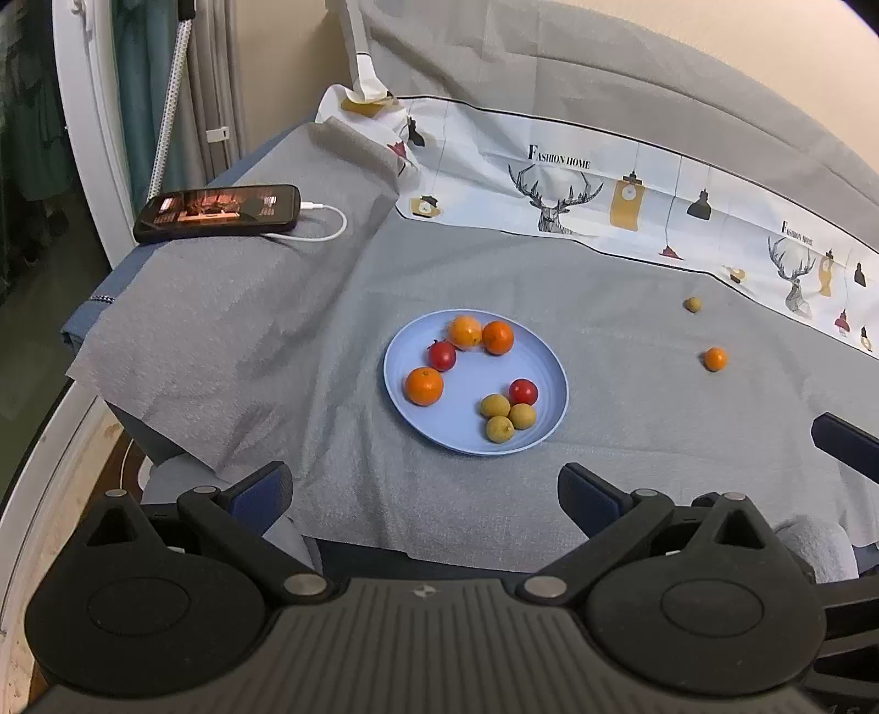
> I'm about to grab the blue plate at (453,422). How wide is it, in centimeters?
19.7 cm
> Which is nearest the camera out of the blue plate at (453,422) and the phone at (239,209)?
the phone
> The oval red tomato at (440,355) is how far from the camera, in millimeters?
433 mm
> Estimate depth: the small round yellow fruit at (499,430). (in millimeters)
380 mm
